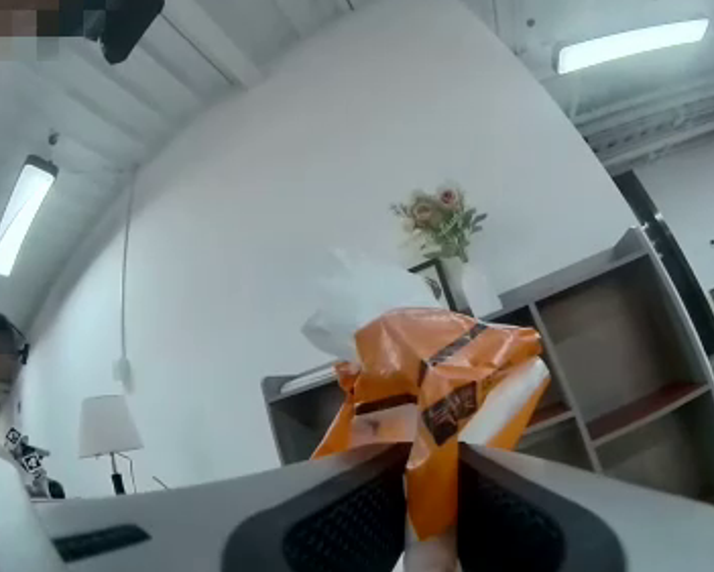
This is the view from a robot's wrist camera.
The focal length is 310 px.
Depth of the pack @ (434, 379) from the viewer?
9.6 cm

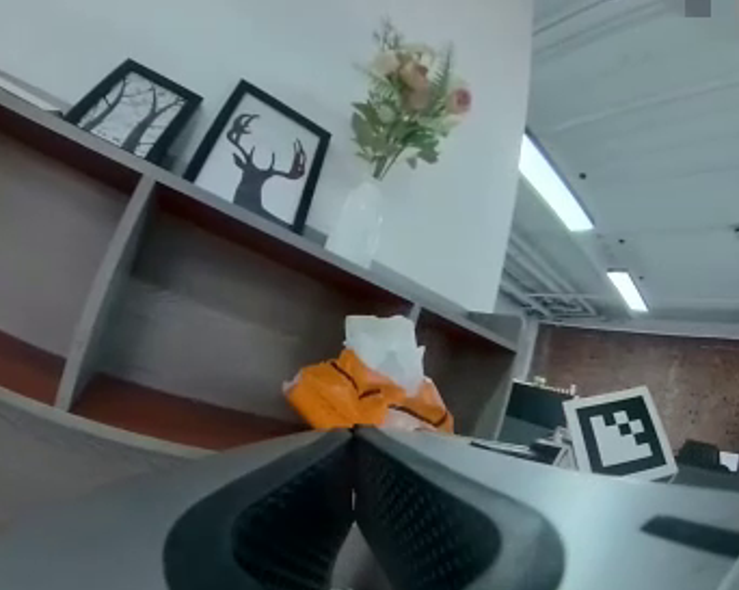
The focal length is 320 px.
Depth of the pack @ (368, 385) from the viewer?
26.8 cm

